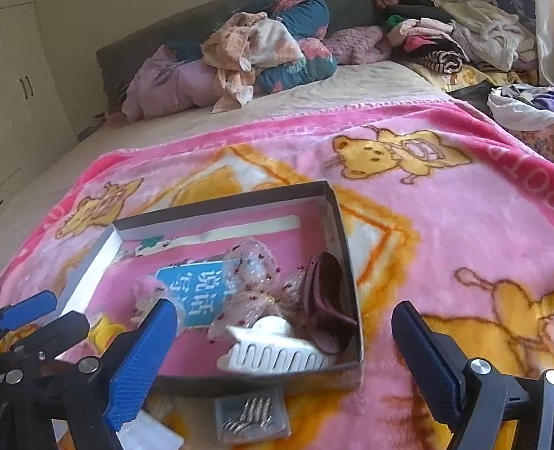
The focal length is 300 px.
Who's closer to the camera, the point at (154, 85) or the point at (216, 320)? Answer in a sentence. Comparing how far the point at (154, 85) and the point at (216, 320) are from the camera, the nearer is the point at (216, 320).
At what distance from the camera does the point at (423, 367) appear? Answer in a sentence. Relative to the camera, the point at (423, 367) sits at a depth of 7.7 cm.
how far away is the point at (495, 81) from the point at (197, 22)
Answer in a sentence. The direct distance between the point at (197, 22) and the point at (495, 81) works out to 187.2 cm.
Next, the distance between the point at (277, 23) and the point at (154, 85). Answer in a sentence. The segment joining the point at (277, 23) and the point at (154, 85) has a length of 68.4 cm.
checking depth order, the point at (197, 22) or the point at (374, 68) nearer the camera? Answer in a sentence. Looking at the point at (197, 22) and the point at (374, 68), what sits nearer the lens is the point at (374, 68).
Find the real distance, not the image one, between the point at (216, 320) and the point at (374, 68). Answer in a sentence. Taking depth into account, the point at (216, 320) and the point at (374, 68) are 128.9 cm apart.
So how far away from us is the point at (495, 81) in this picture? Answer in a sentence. In this image, the depth of the point at (495, 81) is roughly 104.8 cm.
